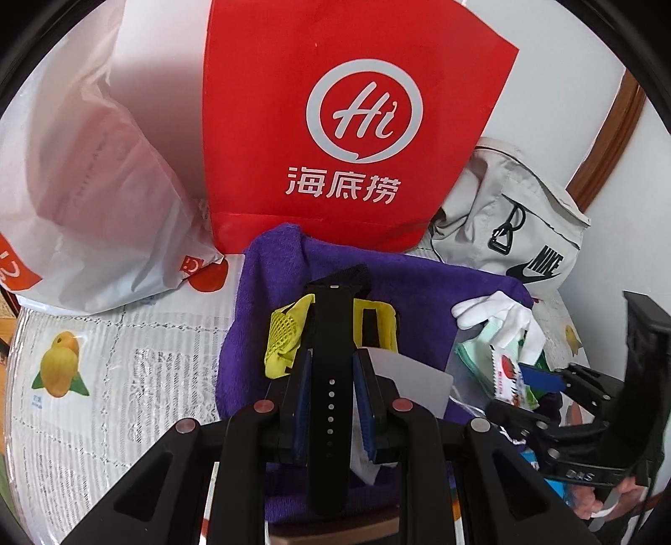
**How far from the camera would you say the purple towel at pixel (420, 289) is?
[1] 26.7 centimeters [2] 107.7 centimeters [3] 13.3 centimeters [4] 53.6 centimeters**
[1] 26.7 centimeters

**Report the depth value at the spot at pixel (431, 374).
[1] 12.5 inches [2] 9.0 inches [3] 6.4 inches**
[3] 6.4 inches

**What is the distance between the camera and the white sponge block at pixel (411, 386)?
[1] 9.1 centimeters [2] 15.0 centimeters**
[2] 15.0 centimeters

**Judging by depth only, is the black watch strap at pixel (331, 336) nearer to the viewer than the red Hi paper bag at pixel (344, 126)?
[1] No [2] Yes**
[2] Yes

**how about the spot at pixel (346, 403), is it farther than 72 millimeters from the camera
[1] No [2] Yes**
[2] Yes

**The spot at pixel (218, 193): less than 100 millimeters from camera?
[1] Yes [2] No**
[2] No

